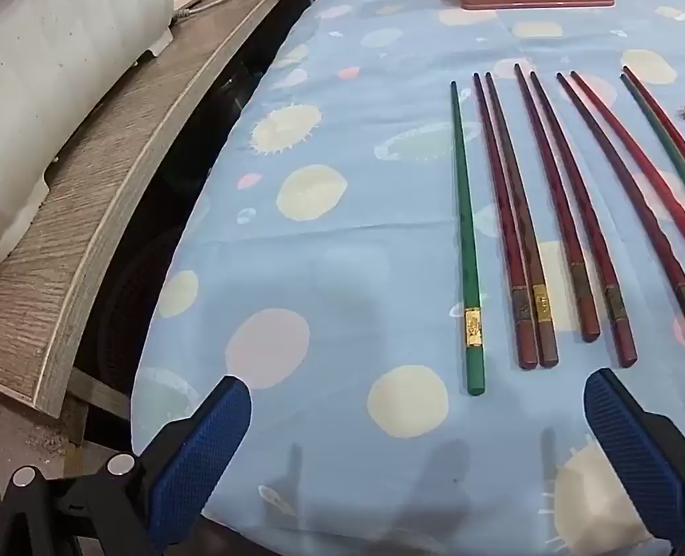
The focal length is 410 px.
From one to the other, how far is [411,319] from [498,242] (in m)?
0.062

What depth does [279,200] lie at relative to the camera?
0.269 m

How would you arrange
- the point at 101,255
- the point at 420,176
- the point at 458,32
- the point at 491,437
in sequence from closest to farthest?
the point at 491,437 → the point at 101,255 → the point at 420,176 → the point at 458,32

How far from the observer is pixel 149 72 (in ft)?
1.138

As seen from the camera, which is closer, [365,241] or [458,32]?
[365,241]

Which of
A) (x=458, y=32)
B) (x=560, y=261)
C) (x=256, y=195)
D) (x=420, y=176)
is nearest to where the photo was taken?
(x=560, y=261)

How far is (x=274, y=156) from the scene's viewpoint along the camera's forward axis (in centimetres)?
29.9

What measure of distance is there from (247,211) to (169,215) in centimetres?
40.4

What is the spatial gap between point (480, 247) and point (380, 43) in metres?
0.271

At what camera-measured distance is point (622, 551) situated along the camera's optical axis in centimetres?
10.6

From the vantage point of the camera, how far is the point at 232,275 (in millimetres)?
246

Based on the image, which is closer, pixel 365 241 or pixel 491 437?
pixel 491 437

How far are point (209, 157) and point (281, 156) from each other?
14.04 inches

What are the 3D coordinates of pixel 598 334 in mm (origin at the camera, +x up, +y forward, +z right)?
(-27, 155, 112)

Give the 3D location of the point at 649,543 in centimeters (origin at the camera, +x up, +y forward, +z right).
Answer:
(-11.2, 10.3, 11.5)

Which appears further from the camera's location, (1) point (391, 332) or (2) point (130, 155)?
(2) point (130, 155)

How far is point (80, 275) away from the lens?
0.193 m

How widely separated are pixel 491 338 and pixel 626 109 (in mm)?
204

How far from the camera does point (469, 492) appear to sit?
0.143m

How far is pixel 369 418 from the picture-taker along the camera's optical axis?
0.173m

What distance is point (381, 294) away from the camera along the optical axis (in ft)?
0.676

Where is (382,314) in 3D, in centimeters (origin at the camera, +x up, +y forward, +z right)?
(-1.8, 20.0, 1.9)
